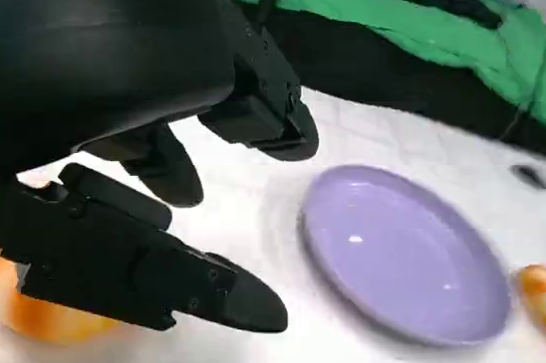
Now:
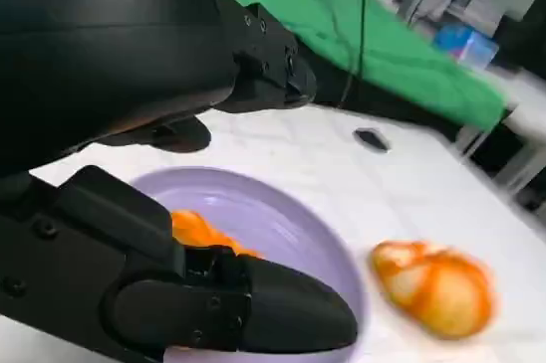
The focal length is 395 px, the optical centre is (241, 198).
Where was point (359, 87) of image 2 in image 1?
[525, 124]
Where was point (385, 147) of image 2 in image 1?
[545, 187]
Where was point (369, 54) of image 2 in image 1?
[544, 93]
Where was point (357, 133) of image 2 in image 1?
[517, 168]
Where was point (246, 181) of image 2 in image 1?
[413, 186]
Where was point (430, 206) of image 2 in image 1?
out of view
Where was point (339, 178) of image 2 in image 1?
[492, 203]
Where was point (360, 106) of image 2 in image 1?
[521, 142]
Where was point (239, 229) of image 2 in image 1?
[402, 223]
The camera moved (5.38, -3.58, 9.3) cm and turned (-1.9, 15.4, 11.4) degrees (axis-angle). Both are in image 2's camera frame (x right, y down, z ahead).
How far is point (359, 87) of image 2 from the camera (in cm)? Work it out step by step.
Match in image 1: (525, 124)
Lens distortion: too large to triangulate
Estimated depth ≈ 60.9 cm
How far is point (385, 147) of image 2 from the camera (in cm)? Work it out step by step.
Match in image 1: (545, 187)
Lens distortion: too large to triangulate
Estimated depth ≈ 57.4 cm
